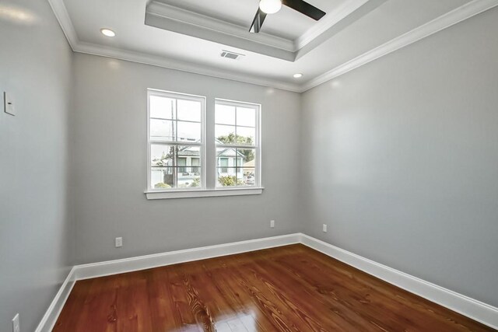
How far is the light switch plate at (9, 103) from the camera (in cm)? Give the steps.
Edge pixels: (7, 92), (8, 114)
Physical size ~ 12.1 cm
Size in the image = sqrt((8 - 7)**2 + (114 - 92)**2) = 22 px
Focal length ~ 240 px
Depth = focal length * physical size / size in the image = 240 * 12.1 / 22 = 132.0 cm
